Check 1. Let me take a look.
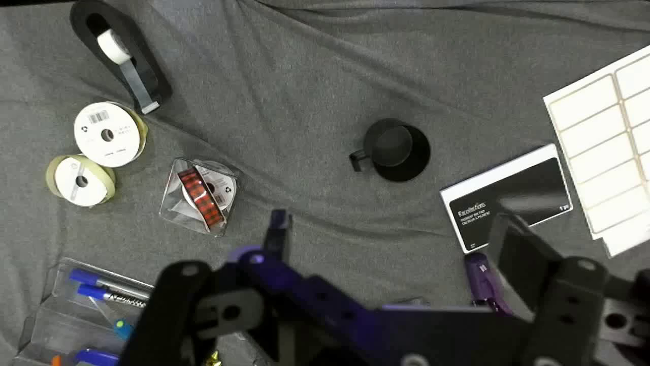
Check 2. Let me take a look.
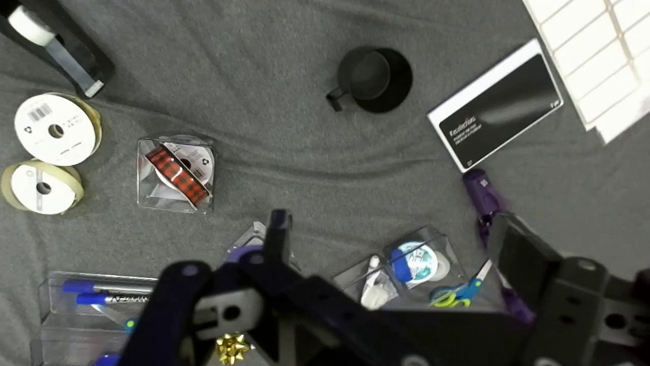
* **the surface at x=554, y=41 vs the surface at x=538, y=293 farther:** The surface at x=554, y=41
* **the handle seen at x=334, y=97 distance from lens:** 53.8 centimetres
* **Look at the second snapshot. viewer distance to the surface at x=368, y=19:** 53.8 centimetres
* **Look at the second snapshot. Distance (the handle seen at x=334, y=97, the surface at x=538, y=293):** 44.6 centimetres
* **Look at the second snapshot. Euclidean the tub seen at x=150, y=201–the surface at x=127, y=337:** 28.0 centimetres
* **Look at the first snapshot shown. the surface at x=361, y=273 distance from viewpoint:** 68.1 centimetres
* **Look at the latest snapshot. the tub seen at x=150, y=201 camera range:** 58.4 centimetres
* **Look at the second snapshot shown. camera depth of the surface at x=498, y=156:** 65.4 centimetres
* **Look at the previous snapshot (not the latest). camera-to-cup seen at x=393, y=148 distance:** 58.2 centimetres
